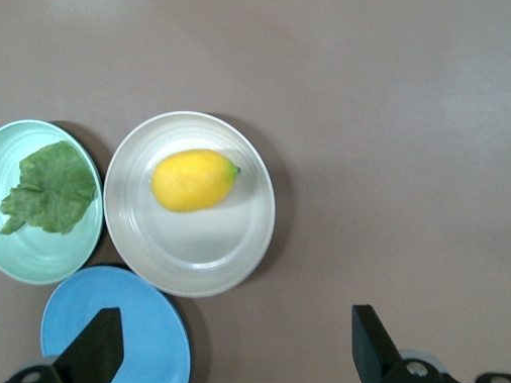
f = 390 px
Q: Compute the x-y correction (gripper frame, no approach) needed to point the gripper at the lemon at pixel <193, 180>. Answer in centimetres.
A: left by 5.6cm; up by 2.3cm
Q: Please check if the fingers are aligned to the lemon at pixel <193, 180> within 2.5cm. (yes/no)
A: no
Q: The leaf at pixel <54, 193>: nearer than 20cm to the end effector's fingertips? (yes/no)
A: no
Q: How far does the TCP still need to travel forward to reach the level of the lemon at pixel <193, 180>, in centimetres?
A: approx. 22.5cm
